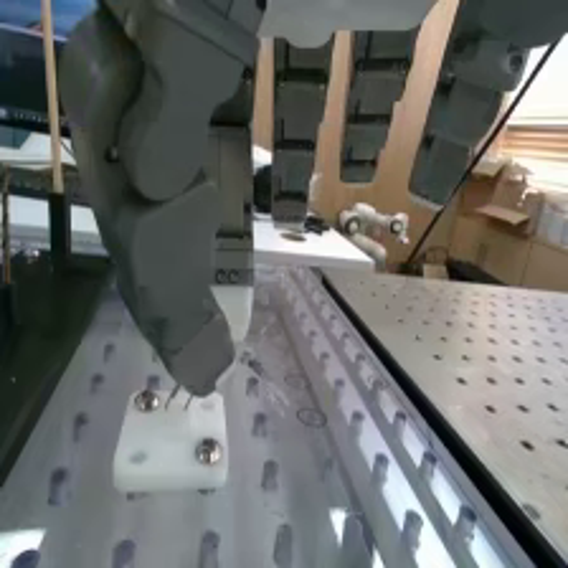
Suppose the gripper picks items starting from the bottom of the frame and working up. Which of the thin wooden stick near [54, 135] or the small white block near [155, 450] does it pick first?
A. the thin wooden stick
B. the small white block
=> B
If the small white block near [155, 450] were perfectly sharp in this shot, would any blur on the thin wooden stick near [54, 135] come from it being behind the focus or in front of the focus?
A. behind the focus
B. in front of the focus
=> A
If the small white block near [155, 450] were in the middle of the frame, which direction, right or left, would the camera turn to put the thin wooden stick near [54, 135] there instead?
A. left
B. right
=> A
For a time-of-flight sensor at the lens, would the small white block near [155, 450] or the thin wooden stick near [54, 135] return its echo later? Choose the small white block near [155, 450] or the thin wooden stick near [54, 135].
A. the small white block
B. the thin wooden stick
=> B
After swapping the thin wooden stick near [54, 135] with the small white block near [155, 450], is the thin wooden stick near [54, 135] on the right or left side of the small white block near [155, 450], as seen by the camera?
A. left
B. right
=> B
